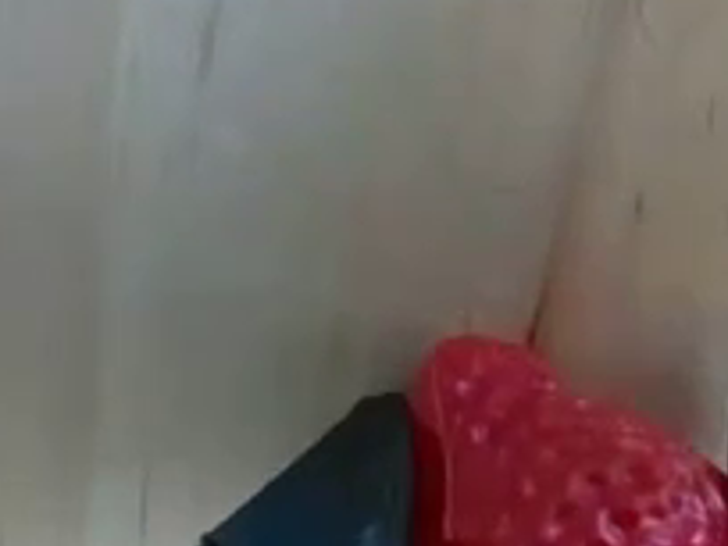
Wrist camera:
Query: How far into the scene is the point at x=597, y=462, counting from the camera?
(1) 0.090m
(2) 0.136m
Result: 1
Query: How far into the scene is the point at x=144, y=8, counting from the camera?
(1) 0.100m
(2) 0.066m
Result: 1
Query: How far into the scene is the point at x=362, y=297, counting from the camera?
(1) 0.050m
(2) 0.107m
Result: 2
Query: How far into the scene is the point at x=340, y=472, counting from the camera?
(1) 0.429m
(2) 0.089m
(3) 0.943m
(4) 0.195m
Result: 2
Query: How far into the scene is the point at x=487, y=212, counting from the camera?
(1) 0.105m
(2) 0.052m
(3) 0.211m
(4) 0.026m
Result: 1
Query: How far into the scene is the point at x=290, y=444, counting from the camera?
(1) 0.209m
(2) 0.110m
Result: 2
